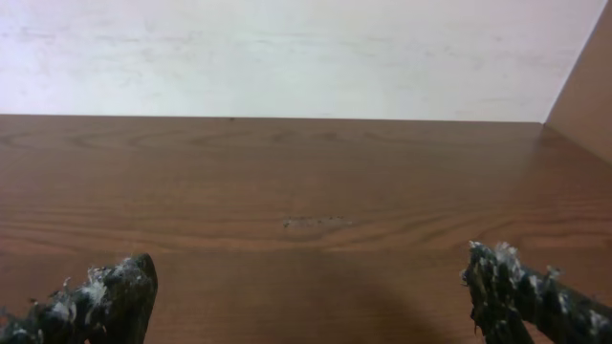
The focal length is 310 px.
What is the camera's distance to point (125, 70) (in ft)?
1.804

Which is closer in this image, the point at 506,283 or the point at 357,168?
the point at 506,283

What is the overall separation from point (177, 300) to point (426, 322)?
214 mm

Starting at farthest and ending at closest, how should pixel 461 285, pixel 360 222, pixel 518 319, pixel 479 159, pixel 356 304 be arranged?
1. pixel 479 159
2. pixel 360 222
3. pixel 461 285
4. pixel 356 304
5. pixel 518 319

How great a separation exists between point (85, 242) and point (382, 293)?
304 millimetres

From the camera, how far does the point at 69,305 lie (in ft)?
0.209

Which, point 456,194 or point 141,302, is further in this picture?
point 456,194

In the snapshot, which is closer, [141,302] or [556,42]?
[141,302]

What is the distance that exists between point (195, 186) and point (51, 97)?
0.395 metres

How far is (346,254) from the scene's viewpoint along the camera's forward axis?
321 millimetres

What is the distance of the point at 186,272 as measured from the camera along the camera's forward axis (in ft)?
0.964

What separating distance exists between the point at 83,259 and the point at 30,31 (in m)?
0.453

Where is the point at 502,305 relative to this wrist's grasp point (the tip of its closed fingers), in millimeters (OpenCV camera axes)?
(51, 0, -16)

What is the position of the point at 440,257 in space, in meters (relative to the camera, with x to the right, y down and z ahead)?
(0.143, 0.091, 0.322)

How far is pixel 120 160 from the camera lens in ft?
1.500

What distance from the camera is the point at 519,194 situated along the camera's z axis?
42.3 centimetres

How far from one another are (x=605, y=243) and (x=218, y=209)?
44.6cm

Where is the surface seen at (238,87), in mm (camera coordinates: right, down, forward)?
(-120, -154, 574)

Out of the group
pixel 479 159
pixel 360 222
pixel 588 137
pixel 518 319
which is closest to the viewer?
pixel 518 319

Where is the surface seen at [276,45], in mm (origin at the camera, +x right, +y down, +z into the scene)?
(-46, -218, 540)

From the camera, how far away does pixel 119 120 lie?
57.2 cm

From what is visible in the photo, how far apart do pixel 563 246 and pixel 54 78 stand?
80.9cm

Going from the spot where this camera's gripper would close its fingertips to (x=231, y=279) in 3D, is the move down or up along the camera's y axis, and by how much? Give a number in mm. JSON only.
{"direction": "down", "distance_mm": 67}

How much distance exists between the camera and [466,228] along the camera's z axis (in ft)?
1.184

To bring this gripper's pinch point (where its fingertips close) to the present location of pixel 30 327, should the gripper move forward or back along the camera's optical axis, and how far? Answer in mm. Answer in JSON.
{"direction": "back", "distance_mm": 38}

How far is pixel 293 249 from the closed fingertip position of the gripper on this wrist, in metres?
0.234

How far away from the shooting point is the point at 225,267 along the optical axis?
30.1 centimetres
